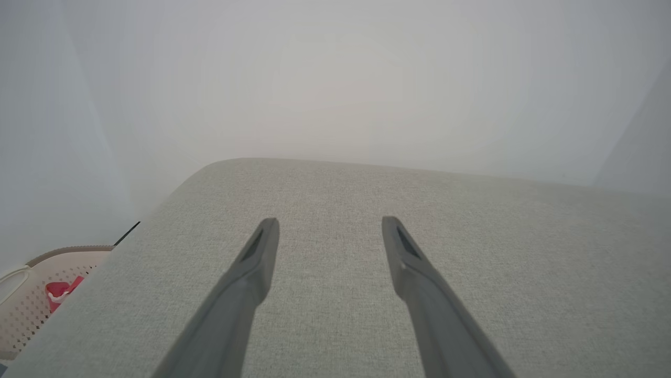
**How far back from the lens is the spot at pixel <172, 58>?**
0.553 m

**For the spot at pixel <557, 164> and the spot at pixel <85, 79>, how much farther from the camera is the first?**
0.103 m

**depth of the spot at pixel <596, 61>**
0.543 m

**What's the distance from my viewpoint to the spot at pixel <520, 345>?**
0.202 m

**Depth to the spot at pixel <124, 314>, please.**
0.218 m

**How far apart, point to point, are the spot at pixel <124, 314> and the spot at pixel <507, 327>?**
0.332 m

